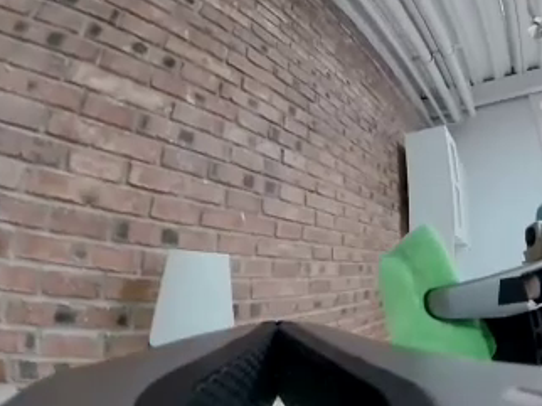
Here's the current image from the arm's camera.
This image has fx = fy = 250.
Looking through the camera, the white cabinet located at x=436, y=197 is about 1352 mm away.
